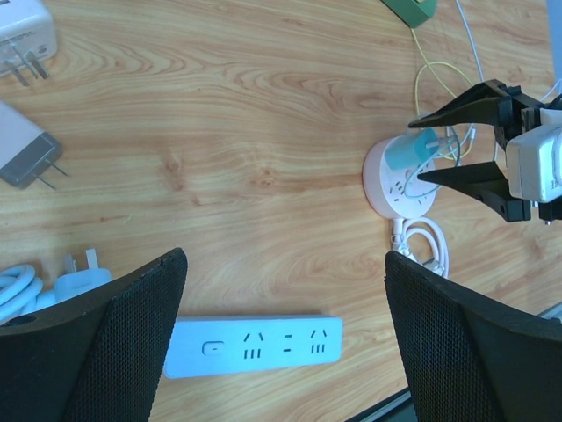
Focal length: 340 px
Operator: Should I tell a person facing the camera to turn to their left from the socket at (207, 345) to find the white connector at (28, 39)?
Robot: No
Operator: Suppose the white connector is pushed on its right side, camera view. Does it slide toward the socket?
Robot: No
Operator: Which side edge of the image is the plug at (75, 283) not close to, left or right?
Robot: Right
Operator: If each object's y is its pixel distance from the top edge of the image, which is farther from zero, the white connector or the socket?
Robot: The socket
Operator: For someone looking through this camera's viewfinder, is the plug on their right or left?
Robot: Left
